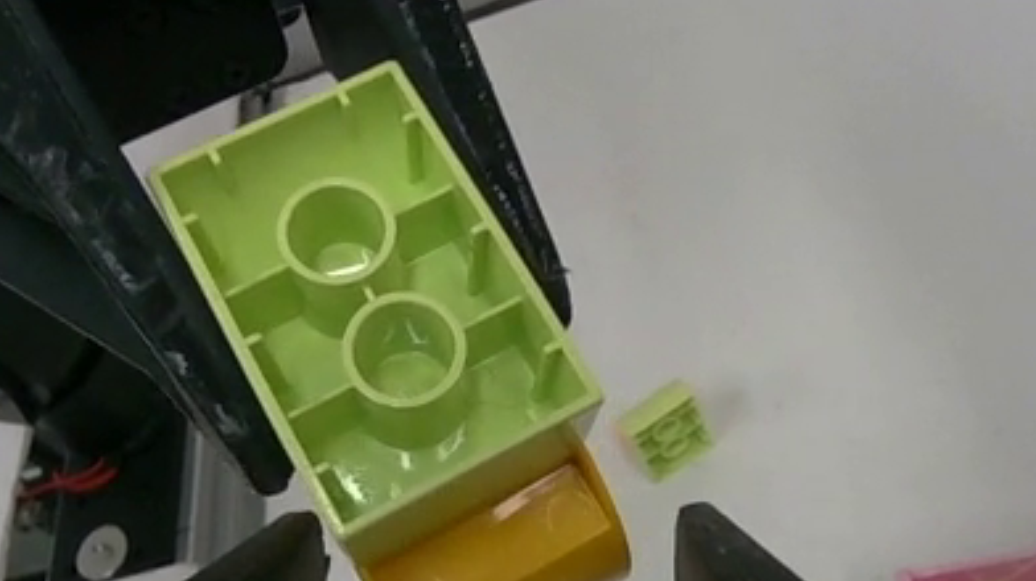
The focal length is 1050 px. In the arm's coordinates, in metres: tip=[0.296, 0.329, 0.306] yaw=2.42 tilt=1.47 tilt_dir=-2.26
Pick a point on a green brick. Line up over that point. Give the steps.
Green brick: pixel (416, 373)
Spot straight below the gripper: (500, 530)
Offset right in the image ~ 0.002 m
Offset up in the image ~ 0.002 m
Image right, in the arm's axes = (cos(yaw), sin(yaw)) = (cos(2.42), sin(2.42)) = (-0.751, 0.661)
Image up, in the arm's axes = (-sin(yaw), cos(yaw)) = (-0.661, -0.751)
Move = offset right * image right + offset up * image up = 0.002 * (-0.751, 0.661) + 0.002 * (-0.661, -0.751) = (-0.003, 0.000) m
Target = tip + move = (0.296, 0.329) + (-0.003, 0.000) = (0.293, 0.329) m
Length of the move = sqrt((-0.003)**2 + 0.000**2) = 0.003 m
Lined up to begin with (within 0.02 m)? 0.003 < 0.02, so yes
